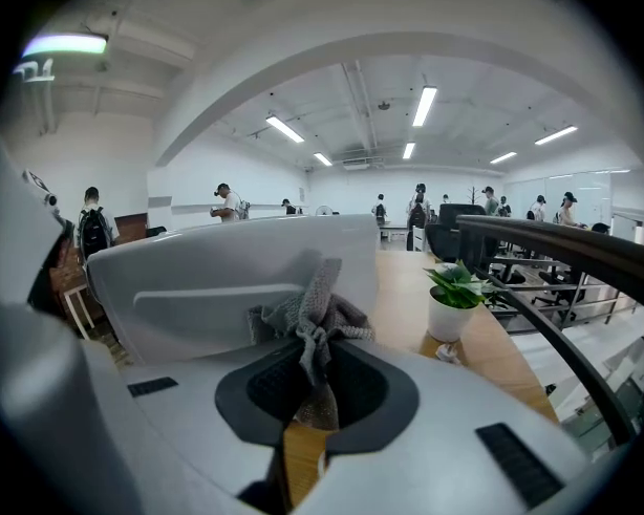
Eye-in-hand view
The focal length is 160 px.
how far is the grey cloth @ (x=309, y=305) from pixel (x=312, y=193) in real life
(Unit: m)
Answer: 6.43m.
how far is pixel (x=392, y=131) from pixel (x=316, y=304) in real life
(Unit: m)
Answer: 5.46m.
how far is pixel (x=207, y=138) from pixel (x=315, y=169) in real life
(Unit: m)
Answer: 4.08m.
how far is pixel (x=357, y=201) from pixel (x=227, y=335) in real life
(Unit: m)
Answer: 5.97m.
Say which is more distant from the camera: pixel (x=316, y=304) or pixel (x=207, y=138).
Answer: Pixel (x=207, y=138).
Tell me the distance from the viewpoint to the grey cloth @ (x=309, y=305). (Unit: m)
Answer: 0.10m.
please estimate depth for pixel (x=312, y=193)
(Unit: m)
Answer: 5.98m.
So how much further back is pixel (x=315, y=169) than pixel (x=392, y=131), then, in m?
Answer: 2.09m.
